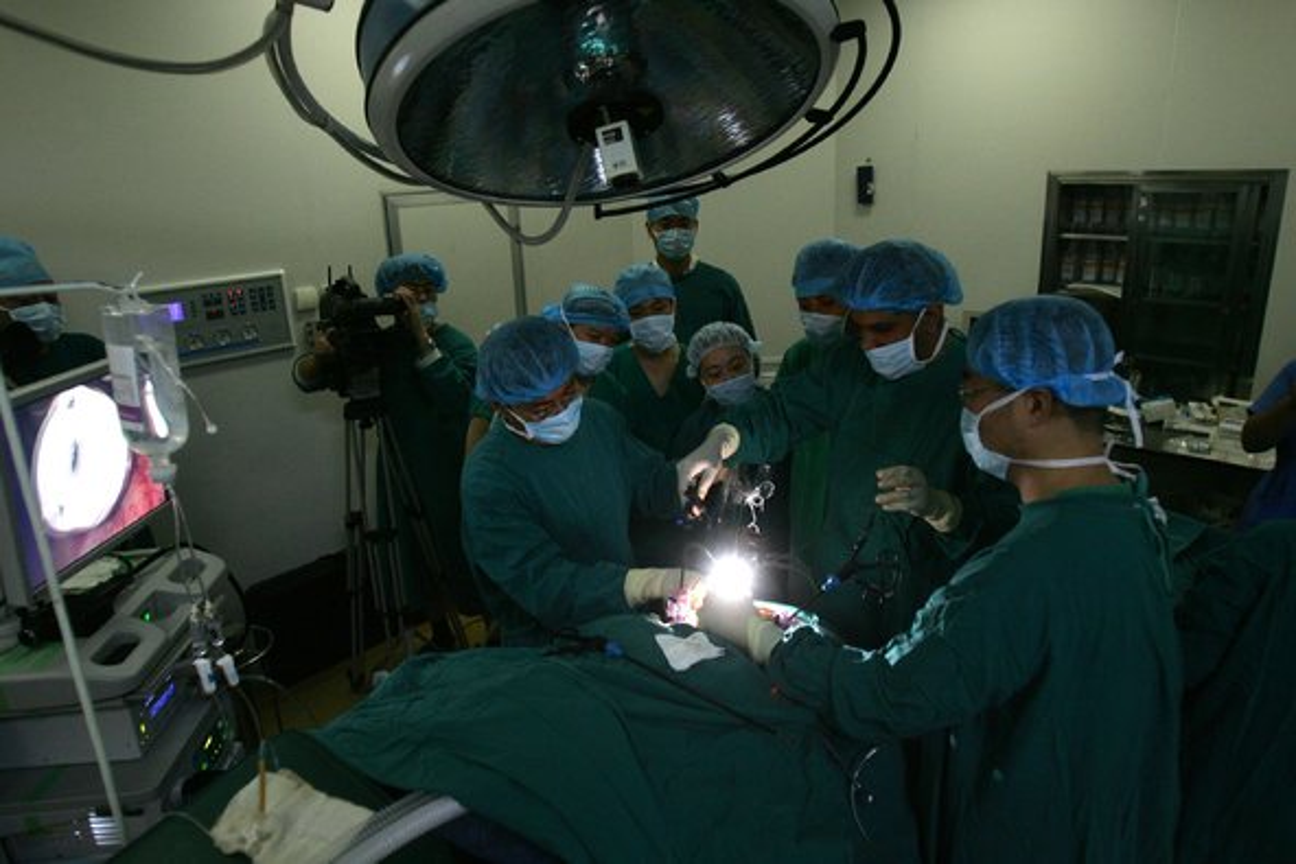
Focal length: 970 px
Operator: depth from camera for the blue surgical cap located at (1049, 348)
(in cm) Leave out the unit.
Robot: 165.1
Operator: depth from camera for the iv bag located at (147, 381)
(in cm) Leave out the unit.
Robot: 132.7
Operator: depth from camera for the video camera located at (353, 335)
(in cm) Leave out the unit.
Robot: 300.1
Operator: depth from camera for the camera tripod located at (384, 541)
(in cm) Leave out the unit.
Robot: 322.6
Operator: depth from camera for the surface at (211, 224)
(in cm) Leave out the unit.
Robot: 329.6
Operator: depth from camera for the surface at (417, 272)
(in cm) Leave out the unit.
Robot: 337.0
